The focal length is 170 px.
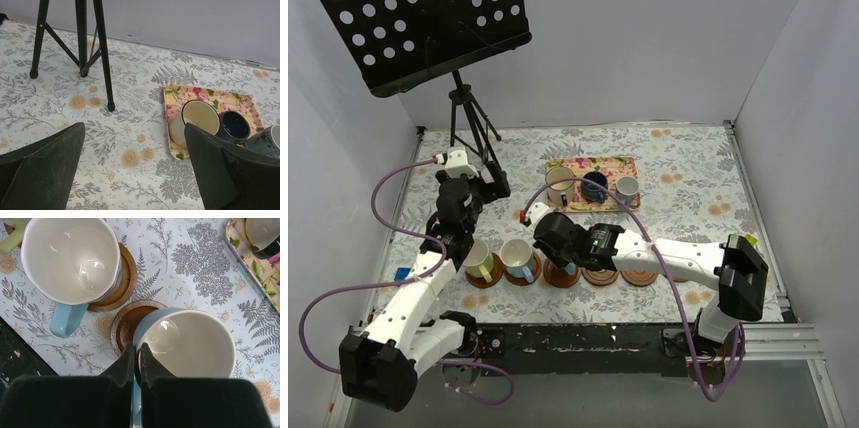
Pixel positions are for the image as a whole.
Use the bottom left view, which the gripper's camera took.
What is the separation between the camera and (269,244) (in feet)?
0.663

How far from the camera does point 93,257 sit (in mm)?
239

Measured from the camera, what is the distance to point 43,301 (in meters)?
0.261

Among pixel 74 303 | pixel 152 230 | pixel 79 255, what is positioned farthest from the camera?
pixel 152 230

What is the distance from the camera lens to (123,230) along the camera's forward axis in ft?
0.844

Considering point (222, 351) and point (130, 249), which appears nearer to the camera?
point (222, 351)

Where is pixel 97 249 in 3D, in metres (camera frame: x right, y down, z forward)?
(-0.053, -0.093, 0.210)

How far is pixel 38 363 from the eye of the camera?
274 mm

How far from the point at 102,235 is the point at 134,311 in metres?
0.125

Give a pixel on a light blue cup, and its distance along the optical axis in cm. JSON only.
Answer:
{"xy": [70, 257], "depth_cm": 21.1}

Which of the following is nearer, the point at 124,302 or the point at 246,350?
the point at 124,302

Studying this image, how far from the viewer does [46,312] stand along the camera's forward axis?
0.263 m

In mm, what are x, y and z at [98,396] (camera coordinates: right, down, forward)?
(-8, 13, 32)

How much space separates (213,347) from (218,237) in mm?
196

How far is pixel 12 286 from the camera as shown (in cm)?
25.6

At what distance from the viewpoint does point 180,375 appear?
0.182m

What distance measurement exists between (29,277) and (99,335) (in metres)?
0.146

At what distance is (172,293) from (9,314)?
9.98 inches
